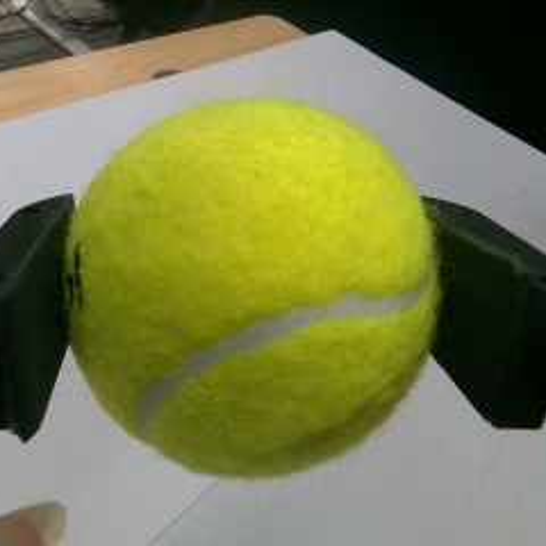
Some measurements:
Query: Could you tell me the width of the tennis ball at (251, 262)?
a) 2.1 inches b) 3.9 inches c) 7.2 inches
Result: a
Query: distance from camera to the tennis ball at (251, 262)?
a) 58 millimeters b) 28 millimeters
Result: a
